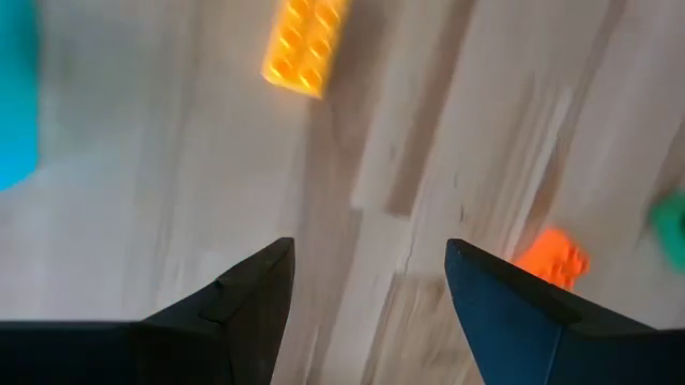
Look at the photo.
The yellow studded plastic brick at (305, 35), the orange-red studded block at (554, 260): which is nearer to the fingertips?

The yellow studded plastic brick.

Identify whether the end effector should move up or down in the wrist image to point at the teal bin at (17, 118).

It has to go up to point at the teal bin at (17, 118).

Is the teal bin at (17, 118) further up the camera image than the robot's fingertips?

Yes.

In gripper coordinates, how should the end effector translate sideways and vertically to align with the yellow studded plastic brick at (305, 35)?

The in-plane displacement from the gripper axis to the yellow studded plastic brick at (305, 35) amounts to 3.1 cm left and 7.2 cm up.

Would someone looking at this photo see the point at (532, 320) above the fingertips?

No.

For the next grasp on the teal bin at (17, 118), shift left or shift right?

Left, no doubt.

